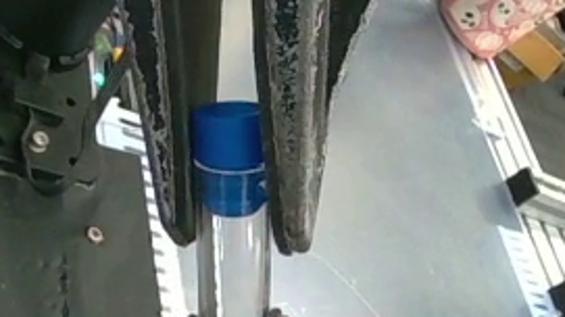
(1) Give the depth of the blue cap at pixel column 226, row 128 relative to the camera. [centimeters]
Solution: 12.8 centimeters
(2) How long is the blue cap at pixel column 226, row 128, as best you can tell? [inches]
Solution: 0.7 inches
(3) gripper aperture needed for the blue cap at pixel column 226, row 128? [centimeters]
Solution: 1.1 centimeters
